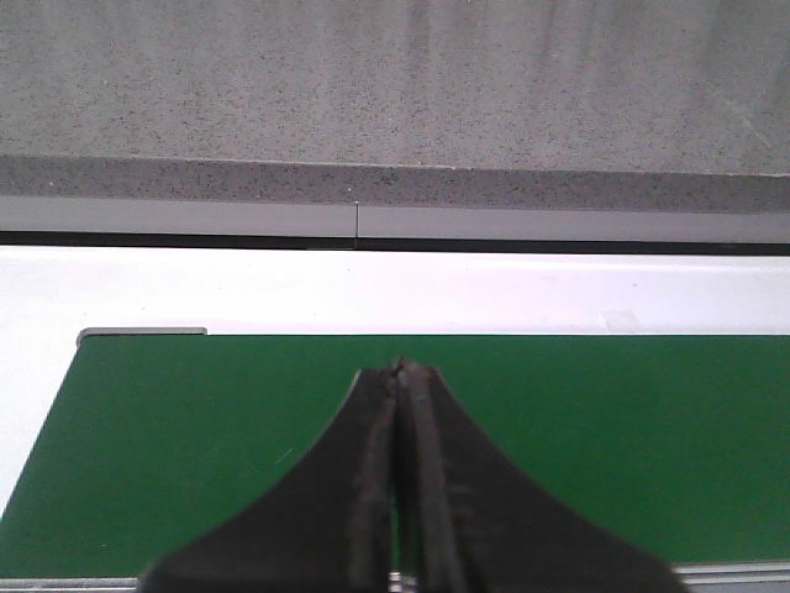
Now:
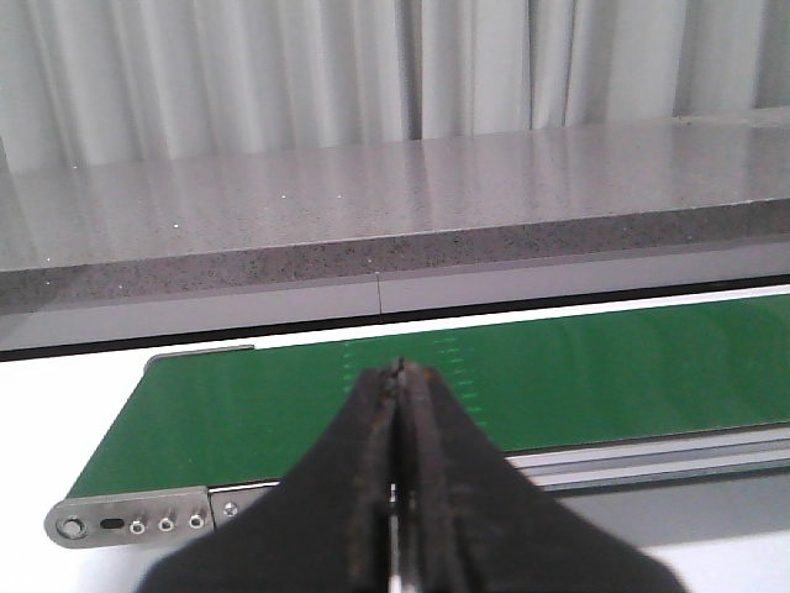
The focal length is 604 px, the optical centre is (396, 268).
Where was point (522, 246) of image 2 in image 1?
[528, 192]
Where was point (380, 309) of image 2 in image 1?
[356, 234]
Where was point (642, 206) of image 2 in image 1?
[674, 160]
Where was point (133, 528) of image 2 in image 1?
out of view
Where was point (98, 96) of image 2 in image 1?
out of view
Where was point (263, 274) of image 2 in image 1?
[223, 189]
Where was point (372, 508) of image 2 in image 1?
on the gripper
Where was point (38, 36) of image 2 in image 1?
out of view
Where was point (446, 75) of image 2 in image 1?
out of view
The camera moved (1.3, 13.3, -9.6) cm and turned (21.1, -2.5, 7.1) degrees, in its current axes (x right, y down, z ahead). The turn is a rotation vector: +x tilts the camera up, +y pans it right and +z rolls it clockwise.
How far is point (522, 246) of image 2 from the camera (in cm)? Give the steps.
Same point in image 1: (528, 192)
Lens distortion: small
Corrected for the turn = (528, 192) rotated by (-21.1, 2.5, -7.1) degrees = (562, 399)
Disparity in y = 399 − 246 = 153 px
Pixels from centre = 399 − 268 = 131 px
Depth = (focal length × move down − pixels from centre × move ahead) / disparity = (604 × 13.3 − 131 × (-9.6)) / 153 = (8033.2 − (-1257.6)) / 153 = 9290.8 / 153 = 60.7 cm
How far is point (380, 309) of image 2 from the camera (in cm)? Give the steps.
Same point in image 1: (356, 234)
Lens distortion: small
Corrected for the turn = (356, 234) rotated by (-21.1, 2.5, -7.1) degrees = (392, 466)
Disparity in y = 466 − 309 = 157 px
Pixels from centre = 466 − 268 = 198 px
Depth = (focal length × move down − pixels from centre × move ahead) / disparity = (604 × 13.3 − 198 × (-9.6)) / 157 = (8033.2 − (-1900.8)) / 157 = 9934 / 157 = 63.3 cm
